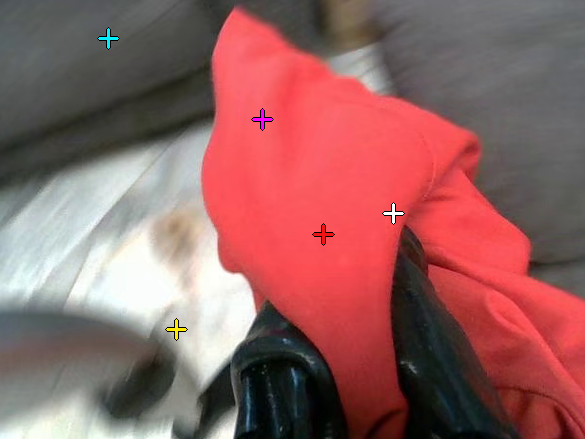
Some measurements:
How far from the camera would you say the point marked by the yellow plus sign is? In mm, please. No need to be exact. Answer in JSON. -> {"result_mm": 788}
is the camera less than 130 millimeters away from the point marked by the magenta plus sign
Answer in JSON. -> {"result": true}
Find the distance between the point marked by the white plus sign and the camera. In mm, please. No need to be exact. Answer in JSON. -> {"result_mm": 63}
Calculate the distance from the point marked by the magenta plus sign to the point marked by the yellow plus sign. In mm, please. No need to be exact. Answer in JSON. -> {"result_mm": 772}
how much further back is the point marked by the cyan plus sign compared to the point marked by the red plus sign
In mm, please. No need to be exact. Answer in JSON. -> {"result_mm": 772}
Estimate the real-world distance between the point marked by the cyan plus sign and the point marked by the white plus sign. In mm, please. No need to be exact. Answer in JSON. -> {"result_mm": 963}
